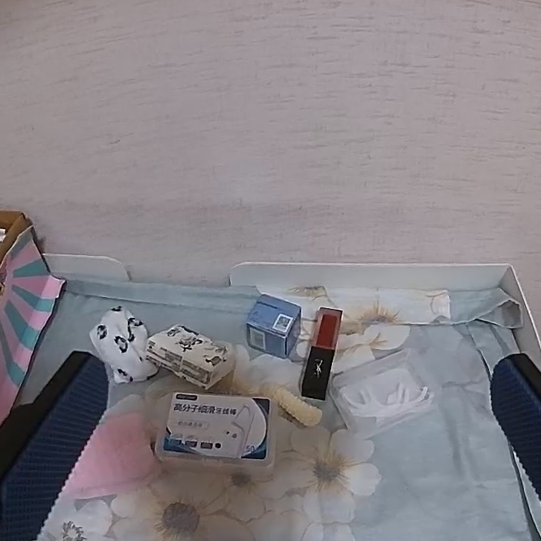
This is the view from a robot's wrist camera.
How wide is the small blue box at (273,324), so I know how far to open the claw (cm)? Something like 4.4 cm.
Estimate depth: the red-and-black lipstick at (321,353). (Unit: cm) 35.2 cm, roughly.
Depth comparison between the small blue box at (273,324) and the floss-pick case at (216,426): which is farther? The small blue box lies farther out.
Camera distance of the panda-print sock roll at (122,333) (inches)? The camera is 14.0 in from the panda-print sock roll at (122,333).
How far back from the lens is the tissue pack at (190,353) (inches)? It's roughly 13.8 in from the lens.
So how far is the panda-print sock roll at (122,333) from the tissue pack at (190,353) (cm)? Roughly 6.2 cm in a straight line.
